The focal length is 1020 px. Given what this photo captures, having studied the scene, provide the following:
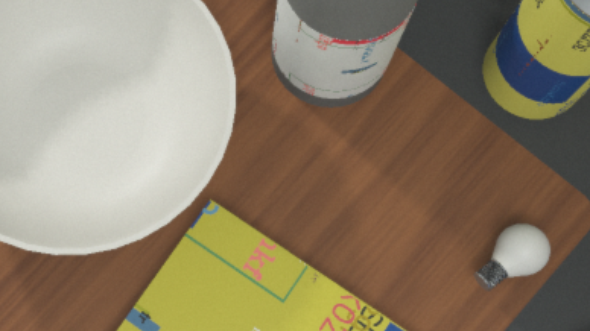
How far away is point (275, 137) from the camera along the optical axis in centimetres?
55.4

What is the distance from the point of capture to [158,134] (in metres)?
0.544

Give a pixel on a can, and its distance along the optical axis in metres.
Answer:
[584, 12], 0.443 metres

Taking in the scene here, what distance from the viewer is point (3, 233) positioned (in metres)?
0.486

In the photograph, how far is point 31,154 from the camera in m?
0.537

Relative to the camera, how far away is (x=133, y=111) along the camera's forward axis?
547 millimetres
